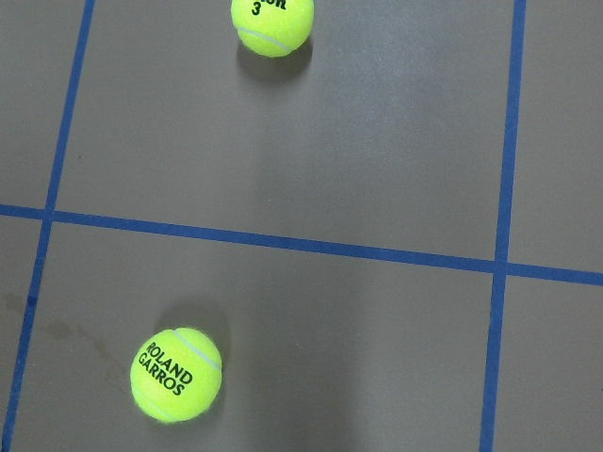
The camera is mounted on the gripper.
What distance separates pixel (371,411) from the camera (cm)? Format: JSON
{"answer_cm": 35.4}
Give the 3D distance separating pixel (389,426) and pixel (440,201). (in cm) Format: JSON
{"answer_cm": 18.9}
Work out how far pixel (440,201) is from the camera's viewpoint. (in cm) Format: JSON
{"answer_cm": 36.6}
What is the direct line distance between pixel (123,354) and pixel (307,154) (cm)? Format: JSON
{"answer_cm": 23.9}
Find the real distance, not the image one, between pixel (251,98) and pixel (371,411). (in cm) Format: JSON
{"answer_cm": 29.0}
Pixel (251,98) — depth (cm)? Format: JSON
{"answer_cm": 39.6}
